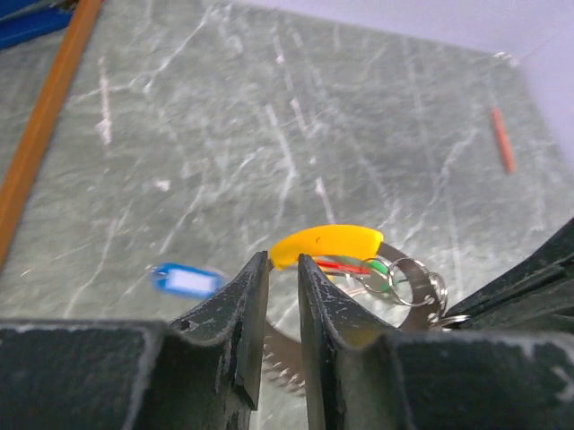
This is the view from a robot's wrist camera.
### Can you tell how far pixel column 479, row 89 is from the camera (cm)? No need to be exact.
Roughly 67 centimetres from the viewpoint.

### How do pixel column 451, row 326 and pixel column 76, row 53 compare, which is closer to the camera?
Should be pixel column 451, row 326.

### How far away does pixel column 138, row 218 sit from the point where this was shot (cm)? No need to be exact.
Looks like 32 centimetres.

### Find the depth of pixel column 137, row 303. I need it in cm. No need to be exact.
30 centimetres, roughly.

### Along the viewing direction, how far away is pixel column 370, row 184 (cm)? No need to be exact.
Somewhere near 46 centimetres.

